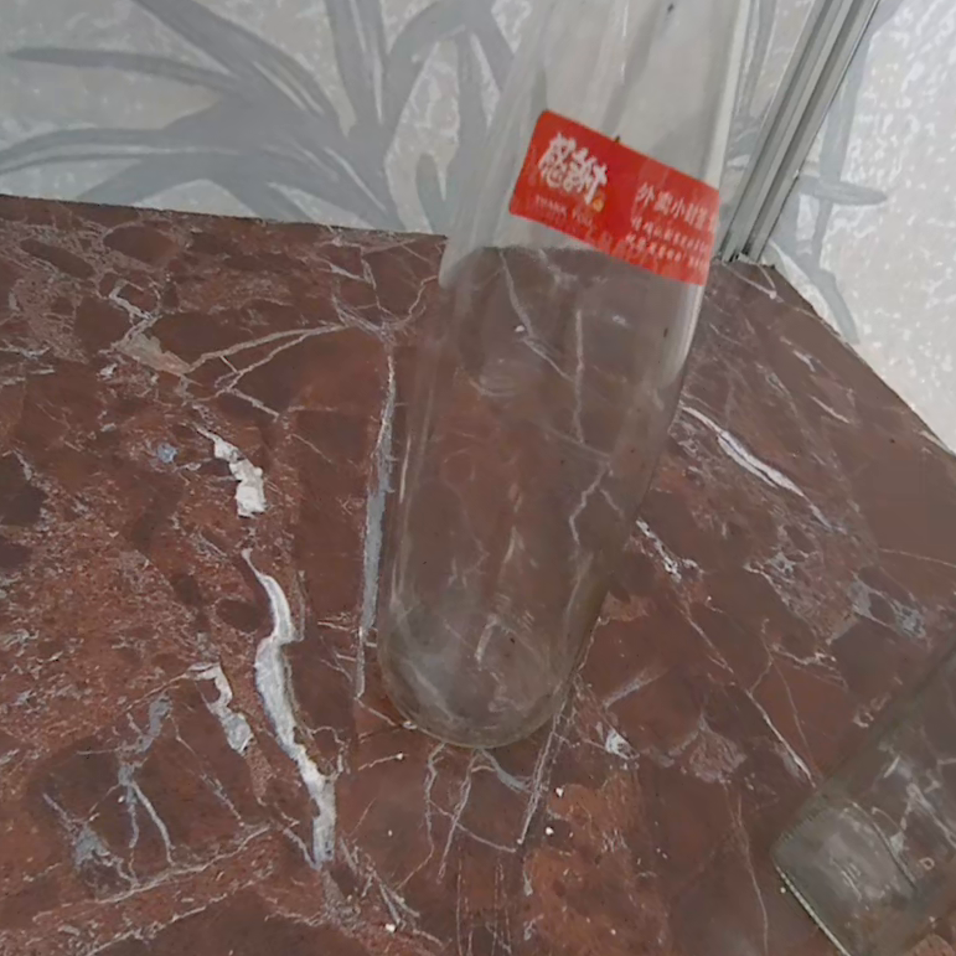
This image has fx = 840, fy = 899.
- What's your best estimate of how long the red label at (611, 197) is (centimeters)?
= 4.6
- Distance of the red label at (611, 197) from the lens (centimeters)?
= 18.1
